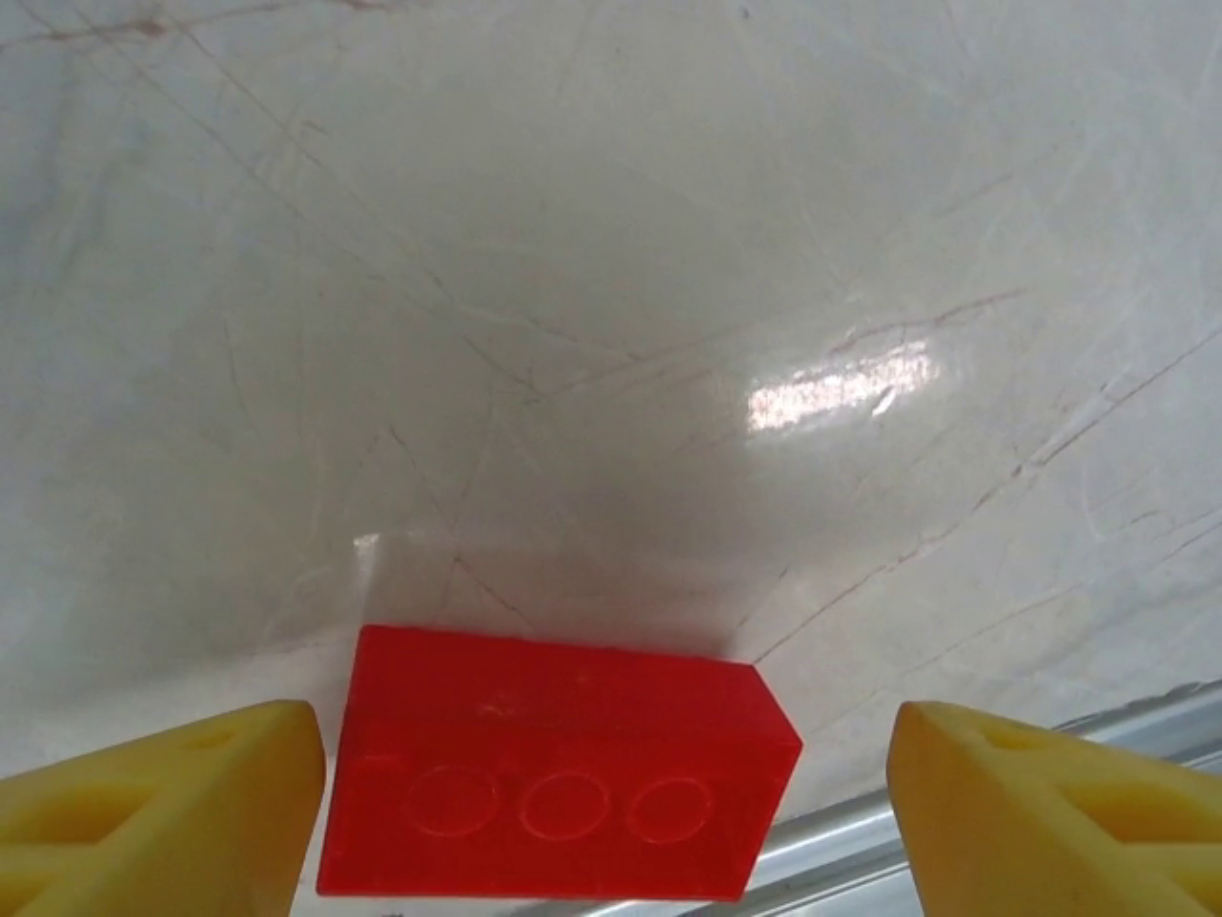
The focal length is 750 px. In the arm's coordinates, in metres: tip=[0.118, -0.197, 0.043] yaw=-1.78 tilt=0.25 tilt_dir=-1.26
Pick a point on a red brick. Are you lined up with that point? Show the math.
Red brick: pixel (554, 793)
Going straight down, the gripper lands at: (583, 677)
Error right in the picture ≈ -0.005 m
Error up in the picture ≈ -0.013 m
Picture right, in the arm's axes = (cos(yaw), sin(yaw)) = (cos(-1.78), sin(-1.78)) = (-0.208, -0.978)
Picture up, in the arm's axes = (-sin(yaw), cos(yaw)) = (0.978, -0.208)
Move = error right * picture right + error up * picture up = -0.005 * (-0.208, -0.978) + (-0.013) * (0.978, -0.208) = (-0.012, 0.008) m
Goal = tip + move = (0.118, -0.197) + (-0.012, 0.008) = (0.106, -0.189) m
Distance to move = sqrt((-0.012)^2 + 0.008^2) = 0.014 m
Lined up (within 0.02 m)? 0.014 < 0.02, so yes
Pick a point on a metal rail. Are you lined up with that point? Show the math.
Metal rail: pixel (850, 818)
Going straight down, the gripper lands at: (583, 677)
Error right in the picture ≈ 0.057 m
Error up in the picture ≈ -0.052 m
Picture right, in the arm's axes = (cos(yaw), sin(yaw)) = (cos(-1.78), sin(-1.78)) = (-0.208, -0.978)
Picture up, in the arm's axes = (-sin(yaw), cos(yaw)) = (0.978, -0.208)
Move = error right * picture right + error up * picture up = 0.057 * (-0.208, -0.978) + (-0.052) * (0.978, -0.208) = (-0.063, -0.045) m
Goal = tip + move = (0.118, -0.197) + (-0.063, -0.045) = (0.055, -0.242) m
Distance to move = sqrt((-0.063)^2 + (-0.045)^2) = 0.077 m
Lined up (within 0.02 m)? 0.077 >= 0.02, so no
